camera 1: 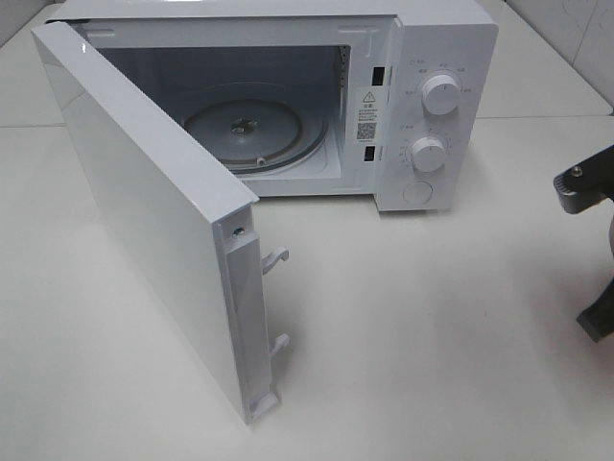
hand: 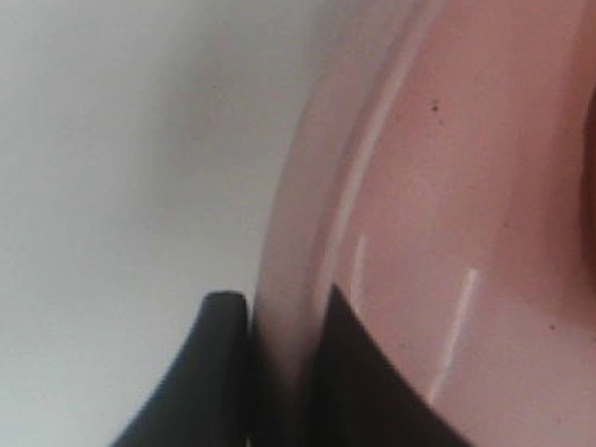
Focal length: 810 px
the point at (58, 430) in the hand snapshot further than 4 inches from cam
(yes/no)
Yes
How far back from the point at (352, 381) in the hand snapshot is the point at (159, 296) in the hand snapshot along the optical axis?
5.2 inches
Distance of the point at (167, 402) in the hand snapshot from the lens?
3.4 inches
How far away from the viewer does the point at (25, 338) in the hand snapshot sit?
8.2 inches
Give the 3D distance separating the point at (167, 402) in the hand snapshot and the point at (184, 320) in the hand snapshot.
5.6 inches
